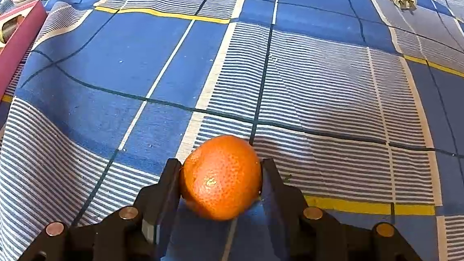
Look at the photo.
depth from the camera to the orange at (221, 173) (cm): 10.1
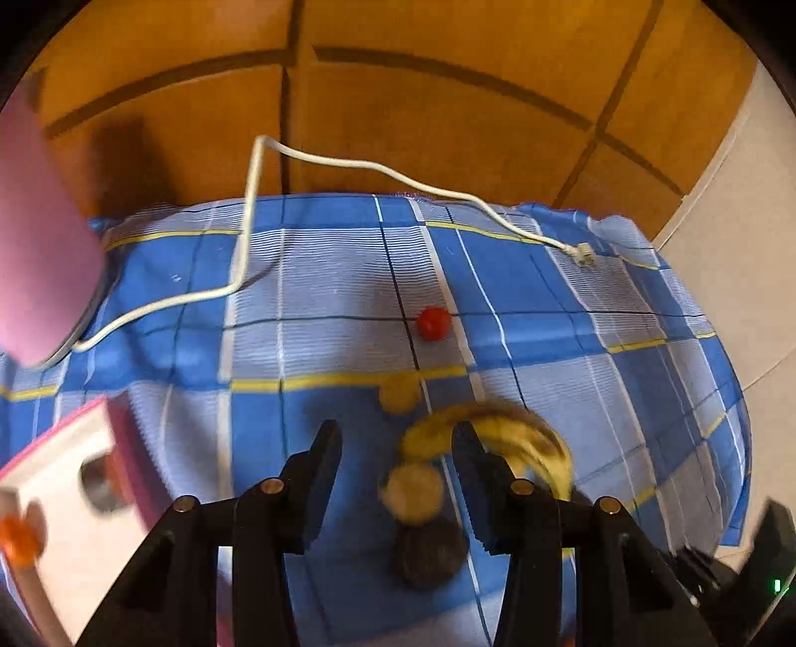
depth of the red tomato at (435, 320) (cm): 21.6
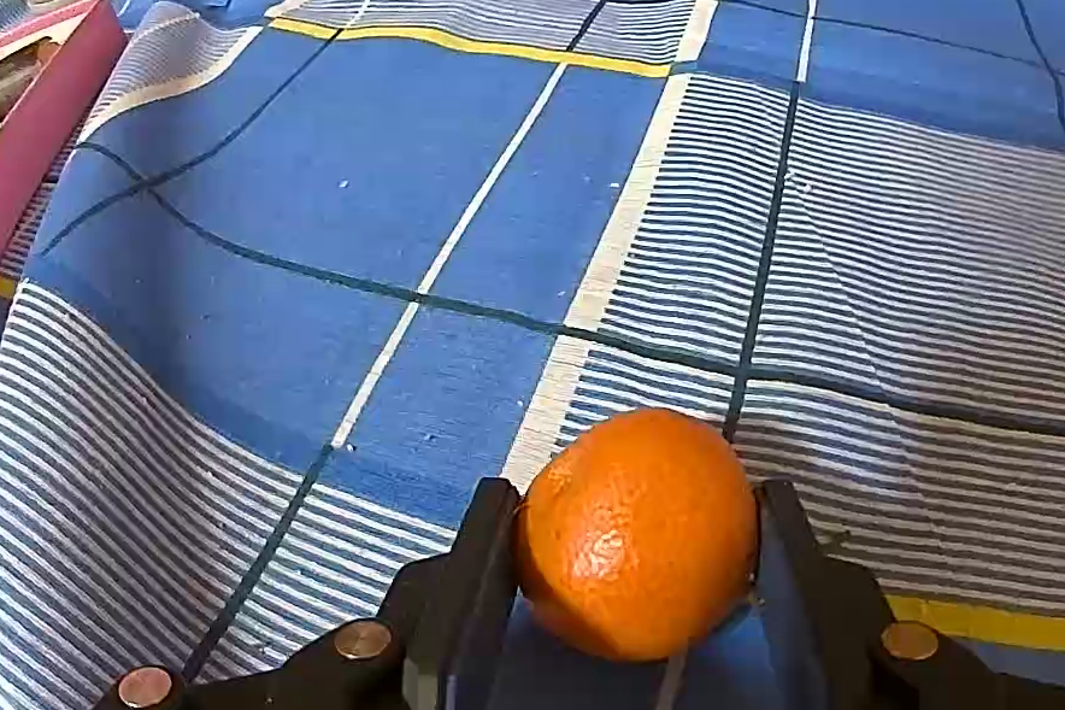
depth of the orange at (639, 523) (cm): 10.1
